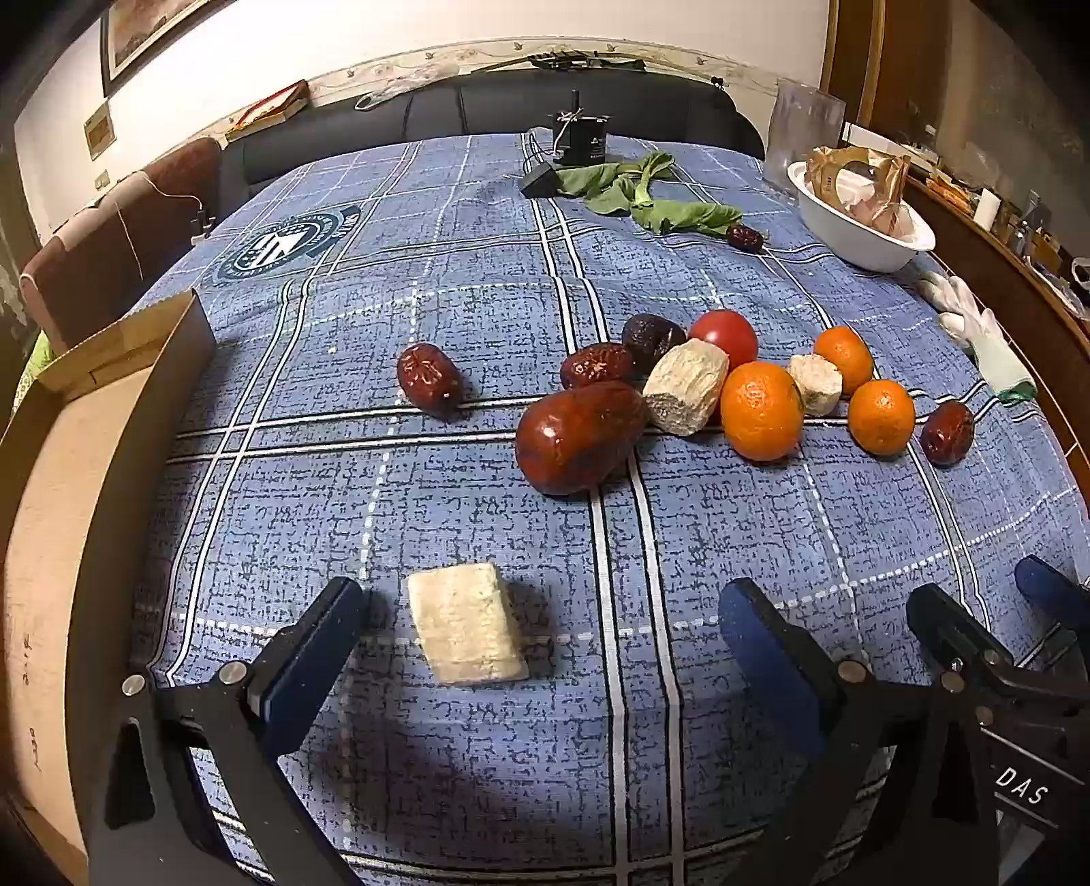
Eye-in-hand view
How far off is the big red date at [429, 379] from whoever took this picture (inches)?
5.7 in.
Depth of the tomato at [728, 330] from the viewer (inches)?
5.8 in.
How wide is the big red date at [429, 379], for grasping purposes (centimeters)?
2.1 cm.
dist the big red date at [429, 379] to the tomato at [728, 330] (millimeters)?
116 mm.
